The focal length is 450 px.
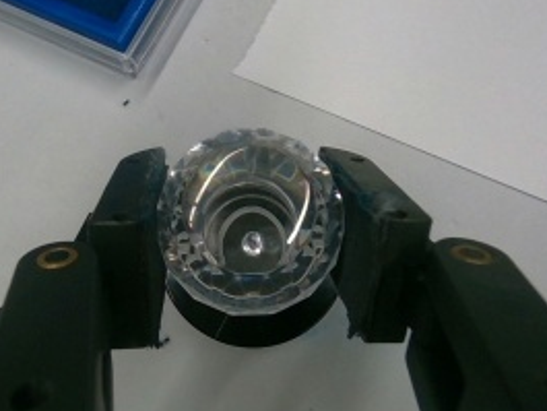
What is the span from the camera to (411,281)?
0.086 meters

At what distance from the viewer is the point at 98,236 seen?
0.076m

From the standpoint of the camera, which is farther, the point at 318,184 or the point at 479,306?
the point at 318,184

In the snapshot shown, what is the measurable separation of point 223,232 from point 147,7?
10.0 cm

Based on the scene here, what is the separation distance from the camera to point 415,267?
8.5 centimetres

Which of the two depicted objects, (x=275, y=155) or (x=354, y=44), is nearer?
(x=275, y=155)

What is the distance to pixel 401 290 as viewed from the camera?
0.086 m

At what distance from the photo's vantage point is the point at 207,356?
0.459 ft

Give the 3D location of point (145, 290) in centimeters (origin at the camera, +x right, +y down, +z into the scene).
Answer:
(-2.4, 1.6, 8.0)

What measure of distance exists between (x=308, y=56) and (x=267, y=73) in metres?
0.016

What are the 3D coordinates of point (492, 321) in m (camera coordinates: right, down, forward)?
(0.030, 0.016, 0.065)

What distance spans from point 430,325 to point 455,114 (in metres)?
0.102

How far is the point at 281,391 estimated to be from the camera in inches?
5.46

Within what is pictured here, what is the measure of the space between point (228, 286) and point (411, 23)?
0.128m

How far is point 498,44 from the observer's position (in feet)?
0.546

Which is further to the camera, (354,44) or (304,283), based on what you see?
(354,44)

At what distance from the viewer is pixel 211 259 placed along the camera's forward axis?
89mm
